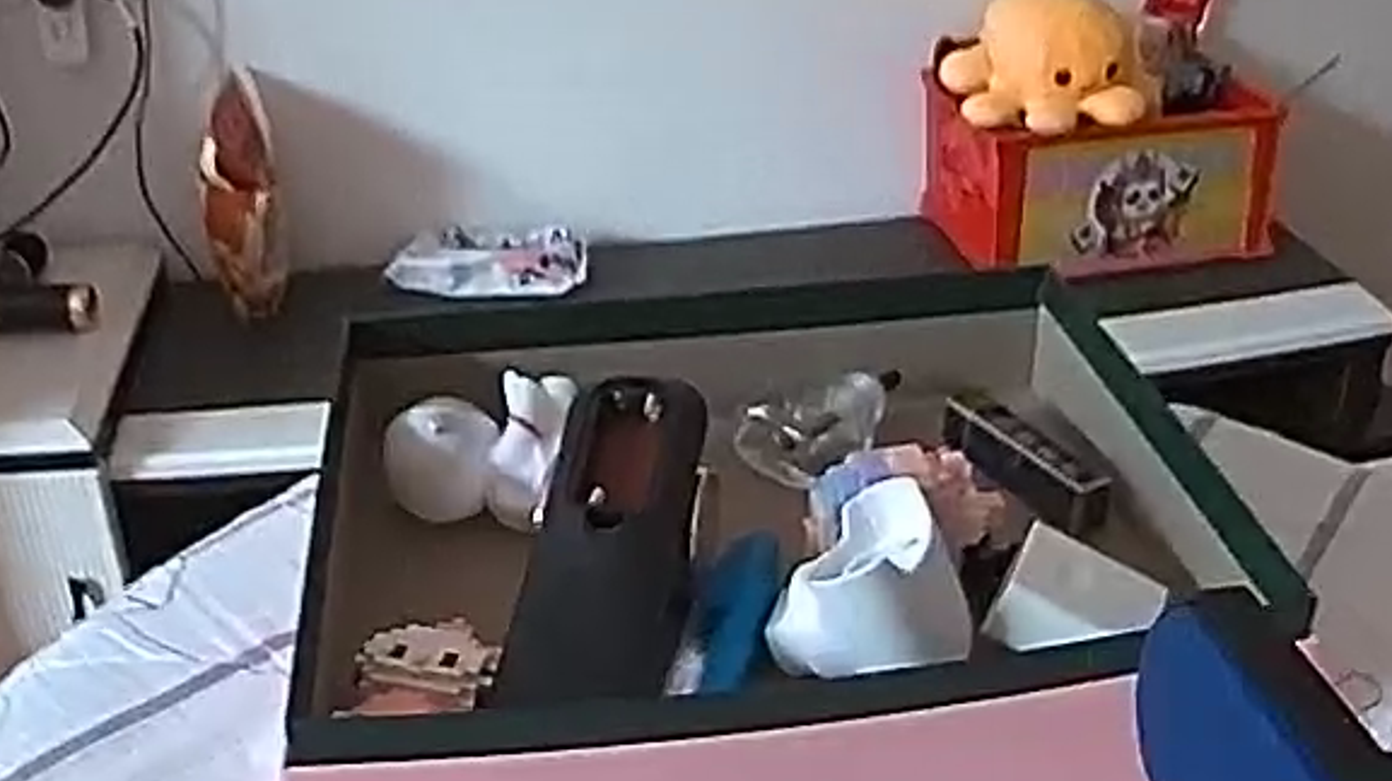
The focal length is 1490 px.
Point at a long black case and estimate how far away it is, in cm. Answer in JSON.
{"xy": [604, 553], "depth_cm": 42.1}
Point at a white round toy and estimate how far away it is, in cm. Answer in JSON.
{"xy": [447, 449], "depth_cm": 49.8}
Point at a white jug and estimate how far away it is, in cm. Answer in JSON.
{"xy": [869, 606], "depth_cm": 38.7}
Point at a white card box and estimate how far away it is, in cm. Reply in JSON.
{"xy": [1069, 594], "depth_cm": 40.2}
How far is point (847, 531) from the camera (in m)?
0.432
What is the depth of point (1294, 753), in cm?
8.3
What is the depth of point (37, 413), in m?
1.190
